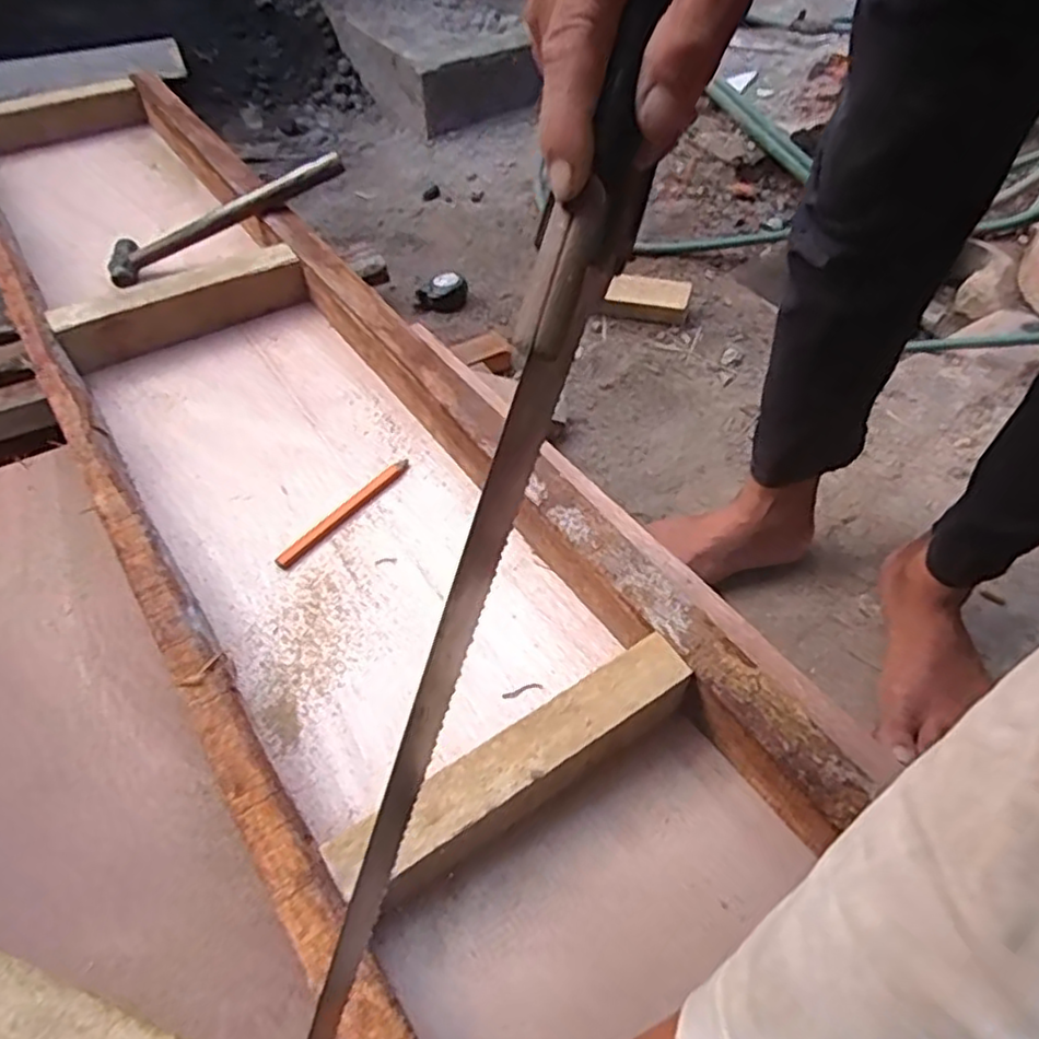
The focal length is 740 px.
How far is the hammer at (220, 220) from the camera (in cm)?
85.5
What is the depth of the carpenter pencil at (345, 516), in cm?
62.9
